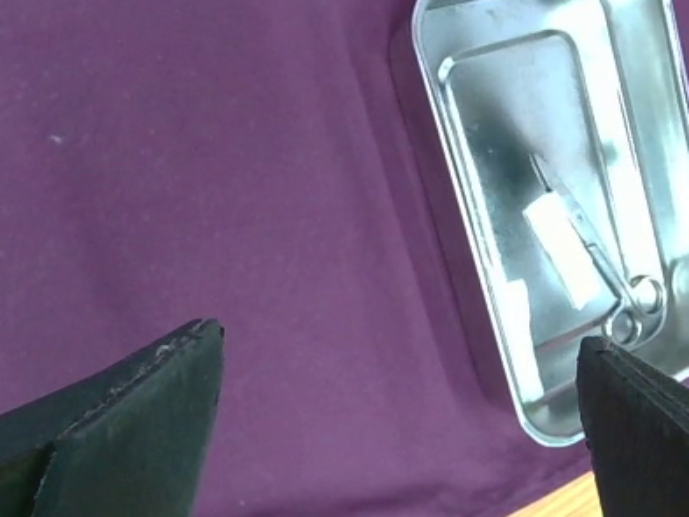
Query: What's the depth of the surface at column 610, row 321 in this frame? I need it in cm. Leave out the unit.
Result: 40.3
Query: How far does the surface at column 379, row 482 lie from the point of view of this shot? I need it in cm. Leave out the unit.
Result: 35.3
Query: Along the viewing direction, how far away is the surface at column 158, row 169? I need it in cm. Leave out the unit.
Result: 31.0
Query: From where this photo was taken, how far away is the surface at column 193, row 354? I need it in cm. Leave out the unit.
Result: 13.2
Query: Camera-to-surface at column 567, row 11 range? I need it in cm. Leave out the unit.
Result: 38.1
